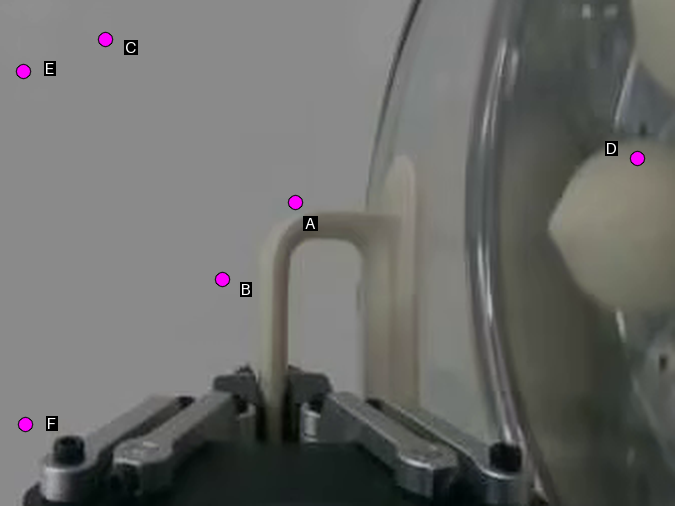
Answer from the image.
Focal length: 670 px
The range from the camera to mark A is 0.521 m.
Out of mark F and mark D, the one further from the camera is mark F.
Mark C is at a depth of 0.496 m.
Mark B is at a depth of 0.509 m.
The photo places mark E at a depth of 0.481 m.
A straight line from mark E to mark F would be 0.272 m long.
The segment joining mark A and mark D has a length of 0.277 m.
